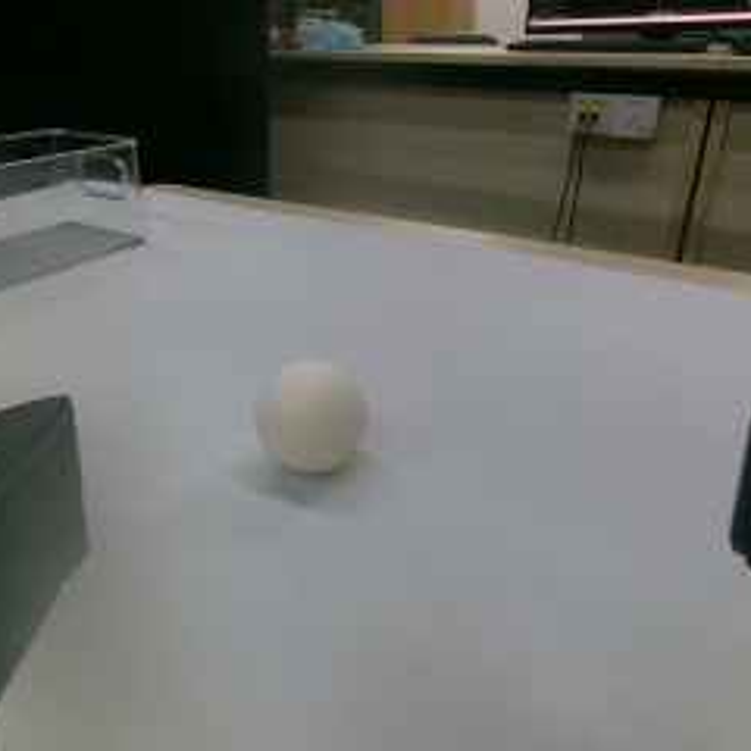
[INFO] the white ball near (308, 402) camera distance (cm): 22.7
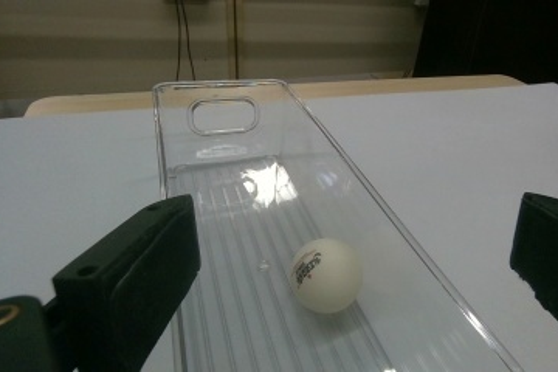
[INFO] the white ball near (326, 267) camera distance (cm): 17.4
